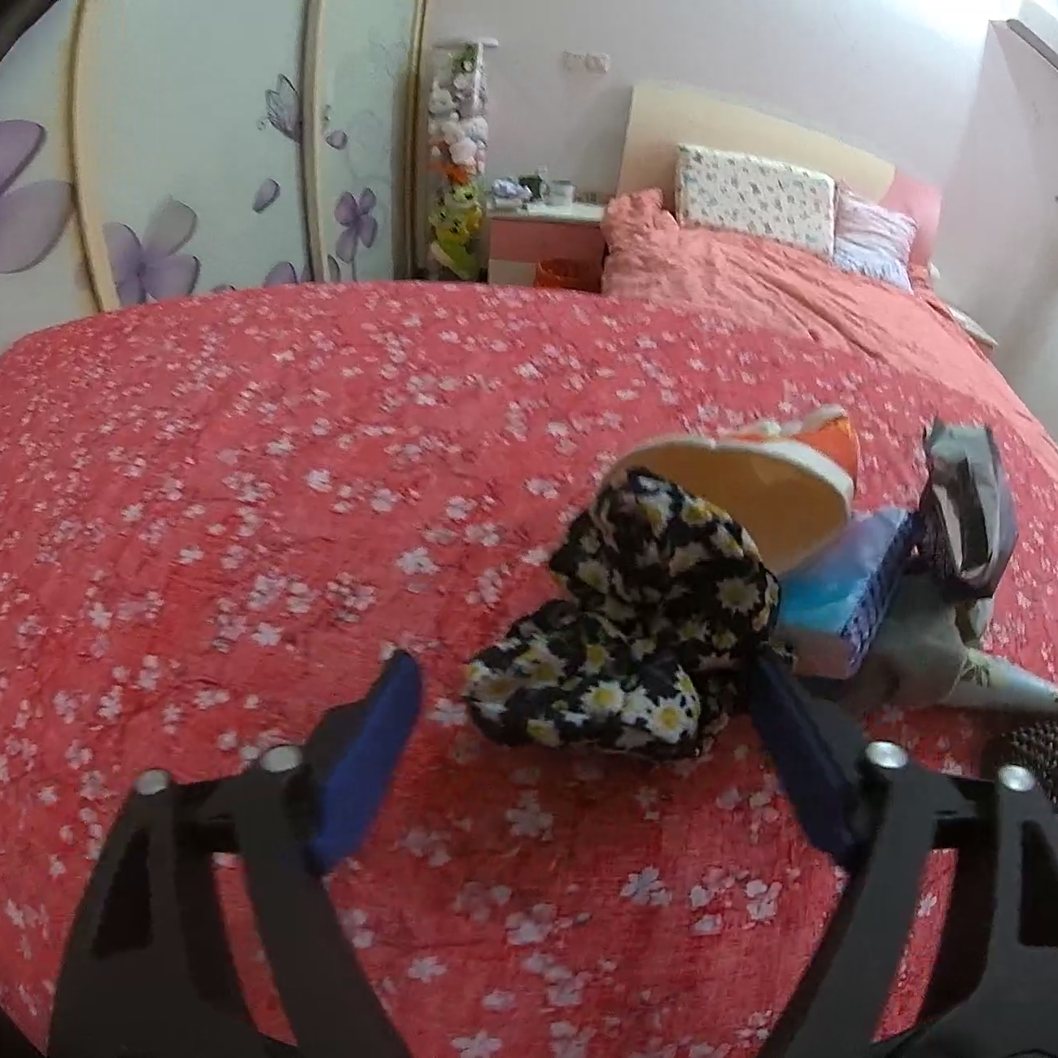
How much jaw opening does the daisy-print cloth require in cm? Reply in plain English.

Best guess: 5.6 cm.

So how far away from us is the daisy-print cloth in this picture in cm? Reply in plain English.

It's roughly 10.7 cm from the lens.

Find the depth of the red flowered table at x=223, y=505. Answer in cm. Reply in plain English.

Its depth is about 16.2 cm.

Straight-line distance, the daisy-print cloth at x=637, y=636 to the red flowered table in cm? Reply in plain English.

Just about 17.0 cm.

